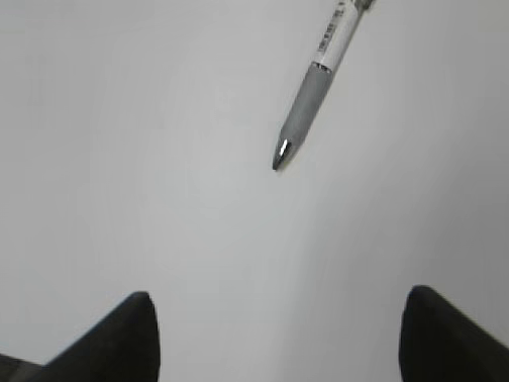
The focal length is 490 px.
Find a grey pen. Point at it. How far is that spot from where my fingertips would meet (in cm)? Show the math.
Where the fingertips would meet: pixel (281, 327), depth ≈ 12.1 cm
Grey pen: pixel (336, 39), depth ≈ 24.1 cm
Ahead = object depth − fingertip depth = 24.1 − 12.1 = 12.0 cm
Right of the fingertips ≈ 2.6 cm
Down from the fingertips ≈ -11.4 cm
Total distance = √(ahead² + right² + down²) = √(12.0² + 2.6² + (-11.4)²) = 16.8 cm
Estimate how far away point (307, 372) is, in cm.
25.9
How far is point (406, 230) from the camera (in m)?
0.247
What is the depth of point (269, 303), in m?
0.257
